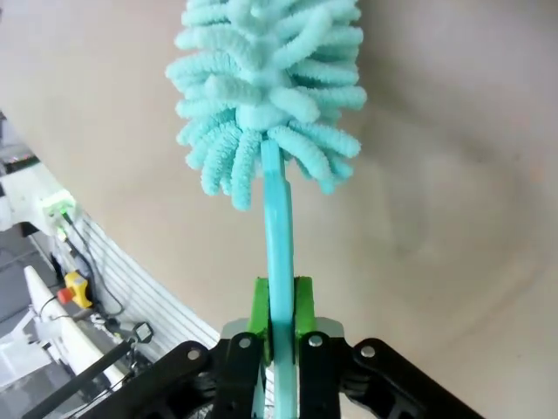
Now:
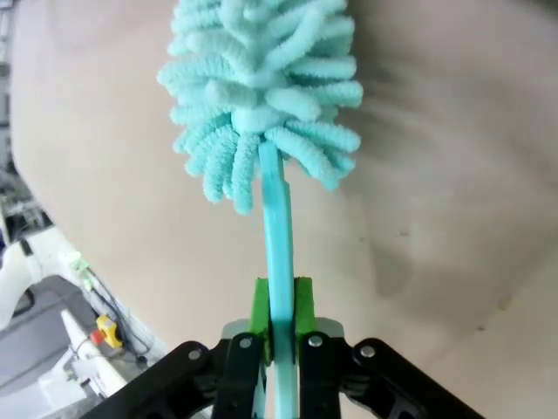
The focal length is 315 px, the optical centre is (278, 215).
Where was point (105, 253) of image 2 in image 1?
[108, 185]
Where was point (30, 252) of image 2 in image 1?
[2, 194]
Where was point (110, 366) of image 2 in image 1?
[77, 328]
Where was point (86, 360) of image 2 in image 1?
[50, 322]
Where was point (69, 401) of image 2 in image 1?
[31, 368]
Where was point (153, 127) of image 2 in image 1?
hidden
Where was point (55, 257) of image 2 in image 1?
[29, 200]
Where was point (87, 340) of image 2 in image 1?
[53, 299]
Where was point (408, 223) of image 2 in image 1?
[519, 151]
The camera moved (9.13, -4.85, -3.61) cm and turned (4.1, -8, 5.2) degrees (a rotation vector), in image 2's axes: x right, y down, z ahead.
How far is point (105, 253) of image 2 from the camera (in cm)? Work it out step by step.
Same point in image 1: (108, 185)
Lens distortion: too large to triangulate
Depth ≈ 39.9 cm
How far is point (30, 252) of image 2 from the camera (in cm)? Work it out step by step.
Same point in image 1: (2, 194)
Lens distortion: too large to triangulate
Depth ≈ 58.4 cm
